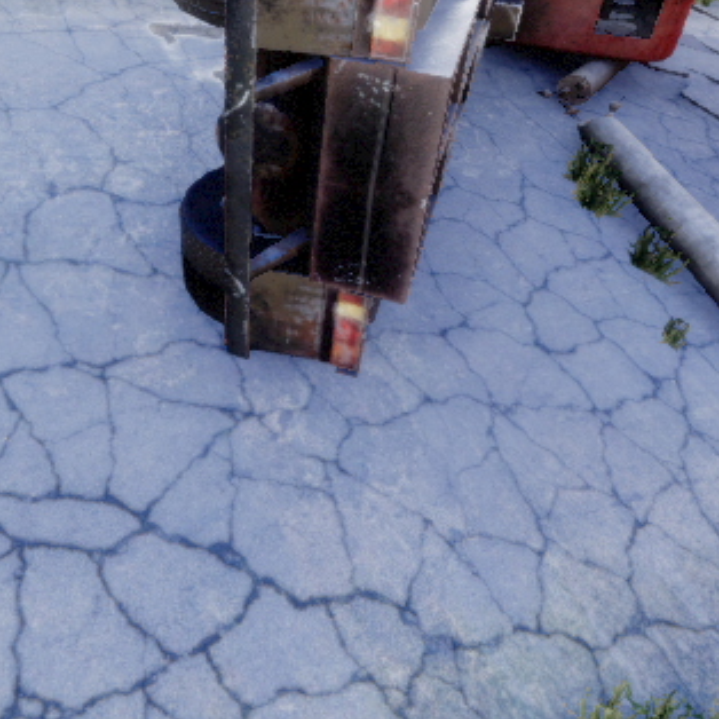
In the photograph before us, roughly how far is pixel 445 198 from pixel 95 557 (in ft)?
14.2

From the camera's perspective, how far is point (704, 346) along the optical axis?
6256mm

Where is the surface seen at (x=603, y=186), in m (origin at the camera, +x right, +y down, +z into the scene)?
(2.15, -1.62, 6.91)

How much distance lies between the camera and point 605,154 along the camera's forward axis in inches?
296

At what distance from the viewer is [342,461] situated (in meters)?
4.55

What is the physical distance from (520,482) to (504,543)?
46 cm

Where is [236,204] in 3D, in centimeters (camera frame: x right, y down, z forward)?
(-63, -80, 364)

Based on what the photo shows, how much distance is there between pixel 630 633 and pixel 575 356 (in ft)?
6.40

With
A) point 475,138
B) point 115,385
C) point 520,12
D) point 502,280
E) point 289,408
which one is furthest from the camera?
point 520,12

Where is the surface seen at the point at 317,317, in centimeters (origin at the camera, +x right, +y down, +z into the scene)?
(-28, -28, 458)

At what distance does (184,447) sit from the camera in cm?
426

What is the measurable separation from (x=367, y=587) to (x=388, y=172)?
7.00 ft

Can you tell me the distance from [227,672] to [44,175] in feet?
12.4

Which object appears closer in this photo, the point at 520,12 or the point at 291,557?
the point at 291,557

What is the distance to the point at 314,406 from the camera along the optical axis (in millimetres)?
4731

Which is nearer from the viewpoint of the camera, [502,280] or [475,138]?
[502,280]

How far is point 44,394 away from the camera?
4.16 meters

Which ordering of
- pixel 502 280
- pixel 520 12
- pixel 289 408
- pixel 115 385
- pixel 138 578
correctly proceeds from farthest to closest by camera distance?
pixel 520 12 > pixel 502 280 > pixel 289 408 > pixel 115 385 > pixel 138 578

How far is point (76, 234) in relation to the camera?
5031 mm

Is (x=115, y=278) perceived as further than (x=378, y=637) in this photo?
Yes

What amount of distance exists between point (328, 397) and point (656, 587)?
205 cm

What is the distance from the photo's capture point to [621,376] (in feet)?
18.9

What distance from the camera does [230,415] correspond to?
449 cm
